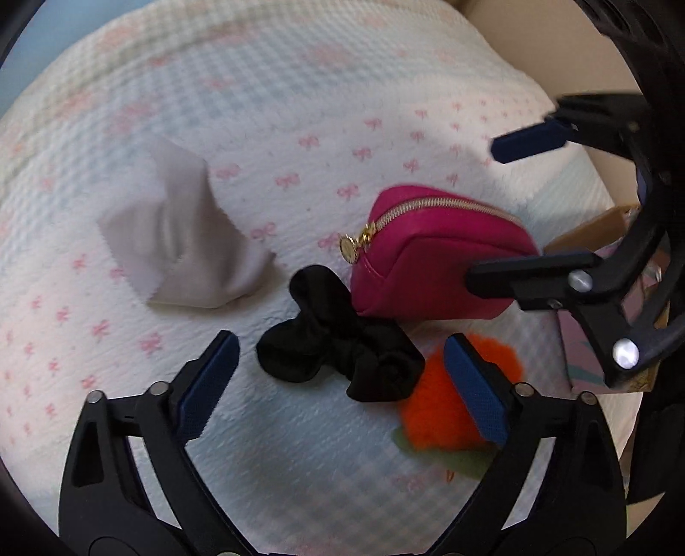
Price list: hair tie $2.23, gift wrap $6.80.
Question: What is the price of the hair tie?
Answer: The hair tie costs $2.23.

Question: what is distance between the grey cloth near (183, 240) and the surface at (459, 216)
Measure in cm. Answer in JSON.
Answer: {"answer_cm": 13.9}

Question: What's the depth to the patterned bedspread near (299, 106) in cm? Answer in JSON.
Answer: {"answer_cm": 19.9}

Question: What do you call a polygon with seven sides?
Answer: A heptagon

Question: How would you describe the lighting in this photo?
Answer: The lighting is soft and rather dim.

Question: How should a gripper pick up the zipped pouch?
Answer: Grip its sides gently, avoiding the zip pull

Question: Where along the depth axis is the surface at (273, 315), counting from the camera in cm? Answer in JSON.
Answer: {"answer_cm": 14.6}

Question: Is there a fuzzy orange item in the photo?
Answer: Yes, there is

